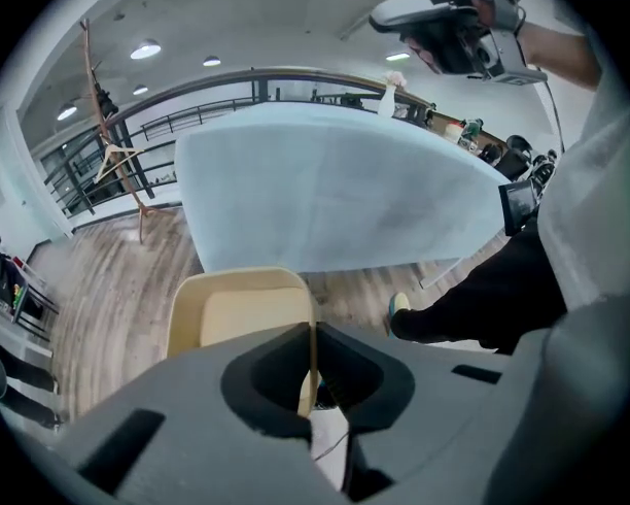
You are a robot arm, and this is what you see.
**Question:** Using depth, how far is pixel (453, 280) from pixel (185, 245)?
**Answer:** approx. 1.989 metres

**Question:** Of the two, pixel (410, 115) and pixel (414, 304), which is closest to the camera?
**Answer:** pixel (414, 304)

**Question:** How much farther from the camera is pixel (453, 280) than pixel (366, 301)?
**Answer:** approx. 0.137 metres

**Question:** What distance is pixel (366, 308) from the camera at?
**Answer:** approx. 0.787 metres

**Question:** From where this photo was taken, how far away is pixel (407, 267)?
**Answer:** approx. 0.970 metres

